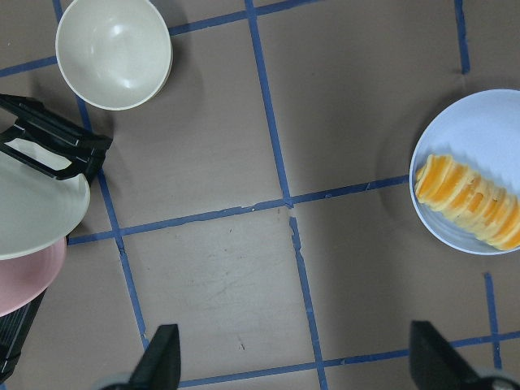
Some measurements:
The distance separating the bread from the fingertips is 36.9cm.
